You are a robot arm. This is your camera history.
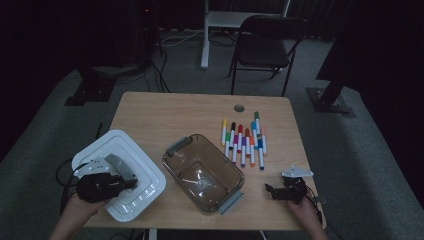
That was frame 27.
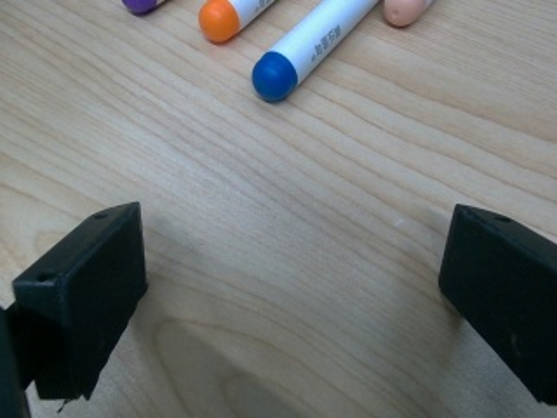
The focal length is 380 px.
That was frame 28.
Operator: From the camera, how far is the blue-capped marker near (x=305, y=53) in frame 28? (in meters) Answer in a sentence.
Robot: It's roughly 0.126 m from the lens.
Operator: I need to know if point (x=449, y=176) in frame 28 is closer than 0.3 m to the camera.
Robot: Yes.
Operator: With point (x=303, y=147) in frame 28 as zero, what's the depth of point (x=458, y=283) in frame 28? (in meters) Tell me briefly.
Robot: Looks like -0.037 m.
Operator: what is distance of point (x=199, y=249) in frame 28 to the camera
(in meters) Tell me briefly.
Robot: Around 0.106 m.
